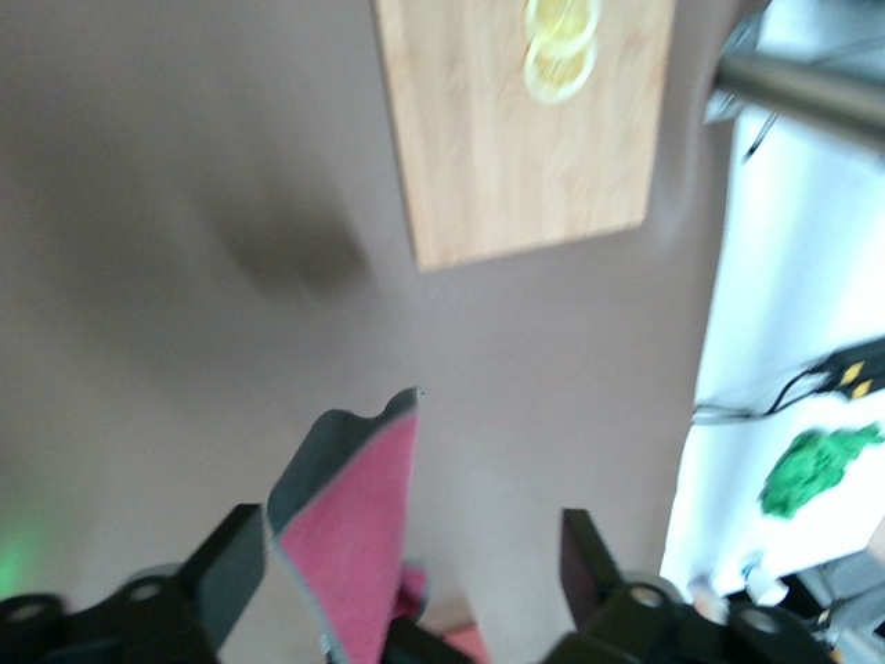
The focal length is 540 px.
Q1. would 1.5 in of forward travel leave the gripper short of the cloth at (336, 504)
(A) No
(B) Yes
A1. (B) Yes

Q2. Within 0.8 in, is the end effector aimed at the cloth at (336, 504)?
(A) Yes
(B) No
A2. (B) No

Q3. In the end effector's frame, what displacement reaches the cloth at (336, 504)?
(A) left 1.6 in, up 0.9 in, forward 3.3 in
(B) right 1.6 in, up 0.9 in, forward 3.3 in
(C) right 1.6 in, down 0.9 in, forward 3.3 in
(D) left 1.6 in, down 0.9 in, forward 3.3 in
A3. (D) left 1.6 in, down 0.9 in, forward 3.3 in

